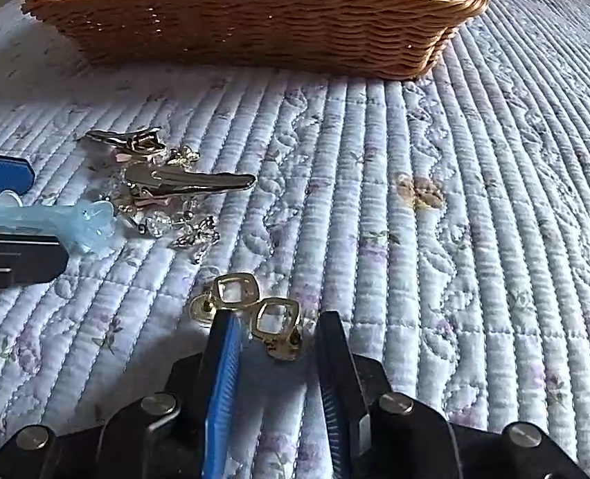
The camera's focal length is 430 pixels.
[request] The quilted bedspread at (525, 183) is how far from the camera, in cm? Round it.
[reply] 18 cm
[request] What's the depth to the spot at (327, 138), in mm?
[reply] 197 mm
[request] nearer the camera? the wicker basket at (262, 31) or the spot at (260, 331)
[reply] the spot at (260, 331)
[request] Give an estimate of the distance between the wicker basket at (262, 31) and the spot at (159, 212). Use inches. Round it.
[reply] 5 in
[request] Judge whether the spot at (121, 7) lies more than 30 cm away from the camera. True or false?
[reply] false
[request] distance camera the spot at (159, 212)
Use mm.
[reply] 166 mm
